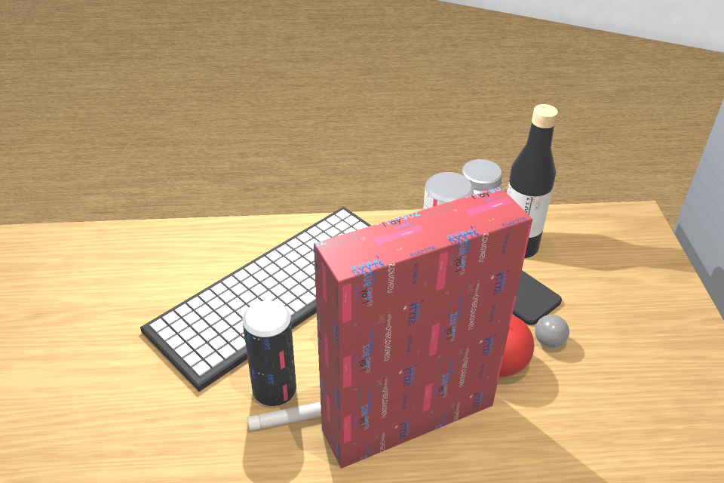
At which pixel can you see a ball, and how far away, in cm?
[552, 331], 93.3 cm

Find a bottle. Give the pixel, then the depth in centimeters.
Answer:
[535,173], 98.9 centimeters

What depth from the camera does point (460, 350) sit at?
785mm

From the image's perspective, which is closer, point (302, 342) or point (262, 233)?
point (302, 342)

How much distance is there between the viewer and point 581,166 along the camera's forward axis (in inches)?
97.39

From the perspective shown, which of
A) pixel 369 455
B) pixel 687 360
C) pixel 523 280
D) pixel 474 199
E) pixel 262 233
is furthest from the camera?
pixel 262 233

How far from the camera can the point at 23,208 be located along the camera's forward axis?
7.489ft

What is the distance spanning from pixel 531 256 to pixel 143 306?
1.806ft

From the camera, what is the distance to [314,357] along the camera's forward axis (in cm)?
94.6

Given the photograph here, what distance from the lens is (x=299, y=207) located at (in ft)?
7.543

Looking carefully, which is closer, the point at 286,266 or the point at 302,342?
the point at 302,342

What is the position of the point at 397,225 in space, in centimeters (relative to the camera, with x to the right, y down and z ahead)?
(3.2, -1.5, 68.8)

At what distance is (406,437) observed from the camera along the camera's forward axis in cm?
85.0

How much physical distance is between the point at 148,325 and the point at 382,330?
0.395 meters

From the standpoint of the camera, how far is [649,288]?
41.06 inches

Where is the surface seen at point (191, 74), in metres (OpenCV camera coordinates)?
(-0.661, -0.646, 2.892)

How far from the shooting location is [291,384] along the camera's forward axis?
879mm

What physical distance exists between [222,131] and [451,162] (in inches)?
31.47

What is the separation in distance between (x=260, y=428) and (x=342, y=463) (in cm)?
10.7
